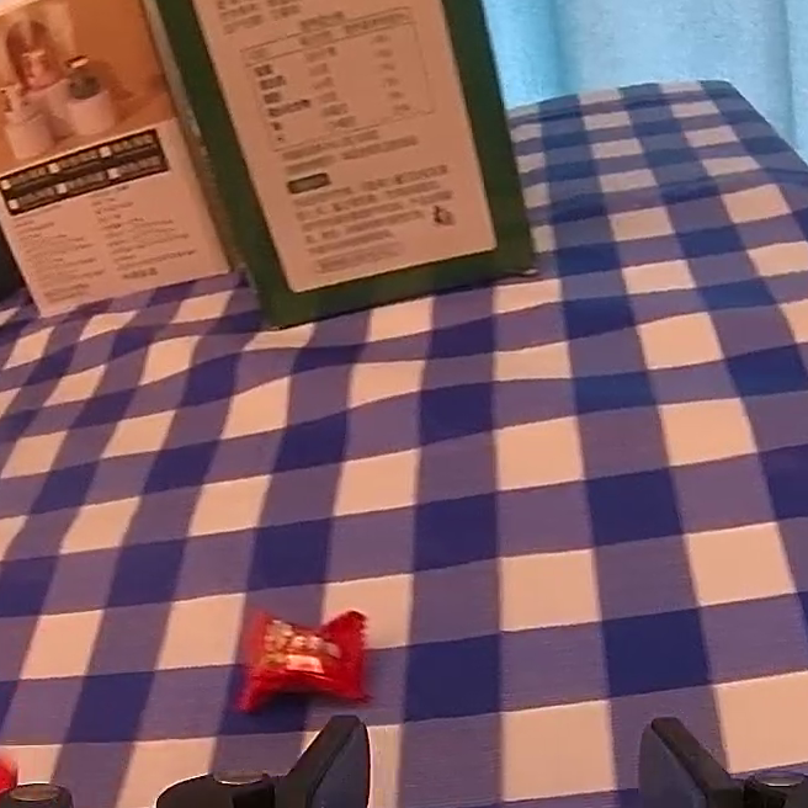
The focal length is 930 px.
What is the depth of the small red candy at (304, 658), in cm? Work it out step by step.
Actual size: about 3.5 cm
Opposite edges: (244, 661), (364, 657)
Apparent size = sqrt((364 - 244)^2 + (661 - 657)^2) = 120 px
Depth = focal length * actual size / apparent size = 930 * 3.5 / 120 = 27.1 cm
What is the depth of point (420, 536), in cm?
29.4
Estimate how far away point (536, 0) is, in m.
0.589
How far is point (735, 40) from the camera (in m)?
0.572
